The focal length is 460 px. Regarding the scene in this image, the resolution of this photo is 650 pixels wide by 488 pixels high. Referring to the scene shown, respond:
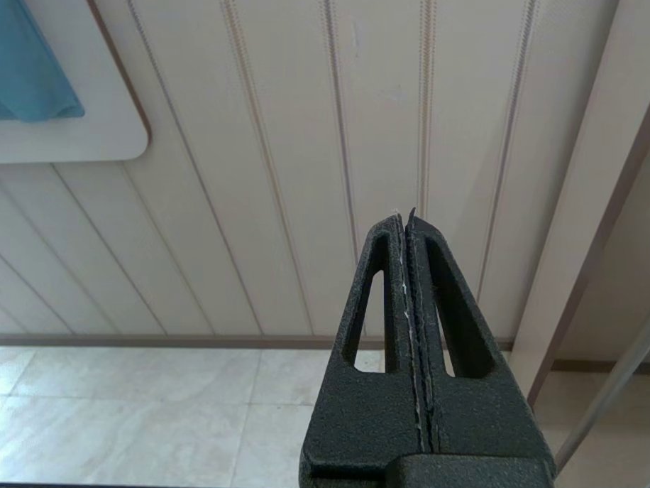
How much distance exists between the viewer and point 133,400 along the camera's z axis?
977 millimetres

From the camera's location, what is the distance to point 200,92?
0.602m

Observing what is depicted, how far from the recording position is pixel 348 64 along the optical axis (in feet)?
1.819

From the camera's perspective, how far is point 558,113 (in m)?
0.566

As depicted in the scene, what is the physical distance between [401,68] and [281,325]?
0.596m

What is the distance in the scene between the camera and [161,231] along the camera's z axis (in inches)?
31.20

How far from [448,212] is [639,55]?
0.347 meters

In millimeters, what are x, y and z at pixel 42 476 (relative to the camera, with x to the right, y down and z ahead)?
(-558, 460, 945)

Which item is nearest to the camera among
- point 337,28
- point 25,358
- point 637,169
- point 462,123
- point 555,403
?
point 637,169

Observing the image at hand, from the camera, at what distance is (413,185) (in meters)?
0.673

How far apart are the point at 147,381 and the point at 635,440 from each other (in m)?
0.996

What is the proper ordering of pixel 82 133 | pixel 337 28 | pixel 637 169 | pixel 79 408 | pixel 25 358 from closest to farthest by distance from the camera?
1. pixel 637 169
2. pixel 337 28
3. pixel 82 133
4. pixel 79 408
5. pixel 25 358

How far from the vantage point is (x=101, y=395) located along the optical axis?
100.1cm

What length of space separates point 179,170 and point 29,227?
0.323m

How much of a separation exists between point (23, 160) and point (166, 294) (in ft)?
1.112

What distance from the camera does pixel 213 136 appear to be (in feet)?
2.132

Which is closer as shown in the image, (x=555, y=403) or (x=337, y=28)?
(x=337, y=28)

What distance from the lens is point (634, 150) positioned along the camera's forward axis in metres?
0.400

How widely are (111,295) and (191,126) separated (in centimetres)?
46.5

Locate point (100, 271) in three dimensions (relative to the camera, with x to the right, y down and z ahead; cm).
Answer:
(-41.5, 5.2, 88.7)

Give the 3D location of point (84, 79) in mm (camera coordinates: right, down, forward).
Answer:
(-293, -202, 588)

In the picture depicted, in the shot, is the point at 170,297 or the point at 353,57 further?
the point at 170,297
